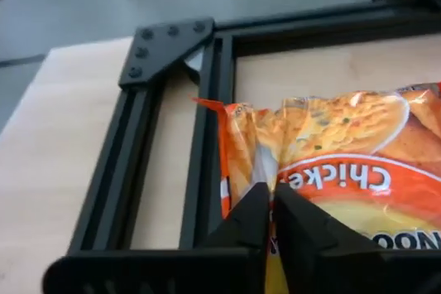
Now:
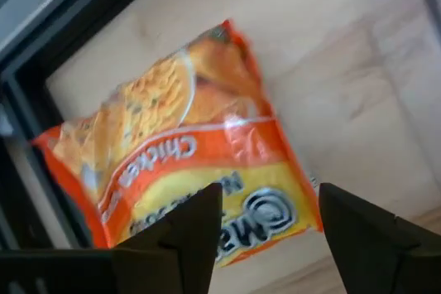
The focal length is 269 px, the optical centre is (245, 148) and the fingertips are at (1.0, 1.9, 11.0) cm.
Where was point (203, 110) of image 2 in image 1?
[410, 150]
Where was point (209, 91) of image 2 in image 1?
[423, 135]
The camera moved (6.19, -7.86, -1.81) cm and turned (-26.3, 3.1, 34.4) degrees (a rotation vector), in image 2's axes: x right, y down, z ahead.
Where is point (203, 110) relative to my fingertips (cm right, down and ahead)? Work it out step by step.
In image 1: (410, 150)
Lens distortion: small
Corrected for the turn = (410, 150) rotated by (26.3, -3.1, -34.4) degrees = (350, -85)
Shift in y = -85 - 110 = -195 px
Pixels from centre = -85 - 148 = -233 px
Depth = (focal length * move down - pixels from centre * move ahead) / shift = (269 * (-7.86) - (-233) * (-1.81)) / (-195) = (-2114.34 - 421.73) / (-195) = -2536.07 / (-195) = 13.0 cm
Right of the camera = (x - centre x) * depth / focal length = (203 - 245) * 13.0 / 269 = -2.0 cm
Down from the camera = (y - centre y) * depth / focal length = (110 - 148) * 13.0 / 269 = -1.8 cm
From the fingertips = (right, down, depth) - fingertips = (-2.0, -1.8, 13.0) - (1.0, 1.9, 11.0) = (-3.0, -3.7, 2.0) cm
Would the fingertips close on that exact spot? no
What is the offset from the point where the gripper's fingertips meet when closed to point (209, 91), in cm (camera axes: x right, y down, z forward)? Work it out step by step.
In image 1: (423, 135)
Lens distortion: small
Corrected for the turn = (423, 135) rotated by (26.3, -3.1, -34.4) degrees = (356, -115)
Shift in y = -115 - 91 = -206 px
Pixels from centre = -115 - 148 = -263 px
Depth = (focal length * move down - pixels from centre * move ahead) / shift = (269 * (-7.86) - (-263) * (-1.81)) / (-206) = (-2114.34 - 476.03) / (-206) = -2590.37 / (-206) = 12.6 cm
Right of the camera = (x - centre x) * depth / focal length = (209 - 245) * 12.6 / 269 = -1.7 cm
Down from the camera = (y - centre y) * depth / focal length = (91 - 148) * 12.6 / 269 = -2.7 cm
From the fingertips = (right, down, depth) - fingertips = (-1.7, -2.7, 12.6) - (1.0, 1.9, 11.0) = (-2.7, -4.6, 1.6) cm
Would the fingertips close on that exact spot? no
